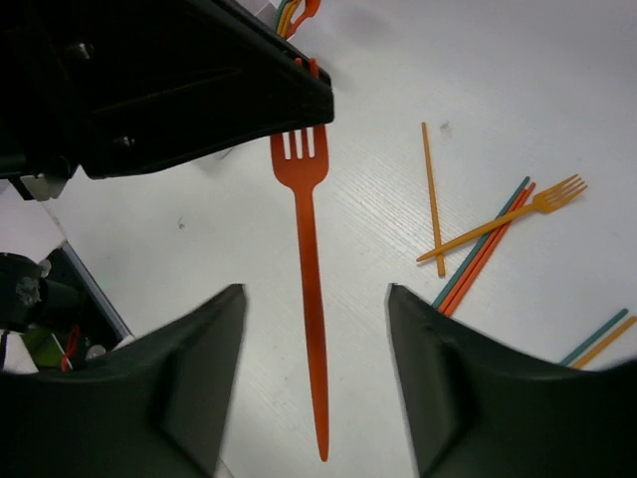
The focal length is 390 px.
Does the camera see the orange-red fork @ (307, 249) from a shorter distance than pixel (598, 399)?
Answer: no
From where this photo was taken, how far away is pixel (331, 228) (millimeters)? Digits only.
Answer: 455
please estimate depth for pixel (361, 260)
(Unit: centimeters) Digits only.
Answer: 43.1
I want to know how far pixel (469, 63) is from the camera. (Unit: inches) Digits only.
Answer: 18.7
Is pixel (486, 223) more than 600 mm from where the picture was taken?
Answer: no
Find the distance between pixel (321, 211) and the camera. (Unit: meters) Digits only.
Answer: 0.467
